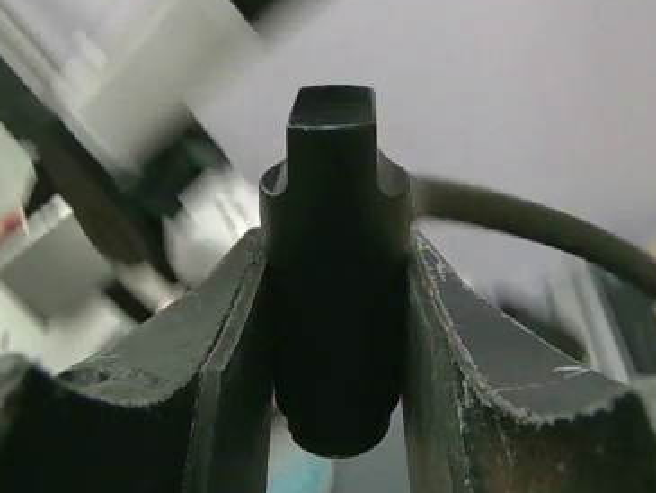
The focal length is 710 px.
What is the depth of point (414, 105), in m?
0.675
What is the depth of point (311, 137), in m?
0.105
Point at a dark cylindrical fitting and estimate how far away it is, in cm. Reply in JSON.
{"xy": [336, 202], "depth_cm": 10.9}
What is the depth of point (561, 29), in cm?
63.1
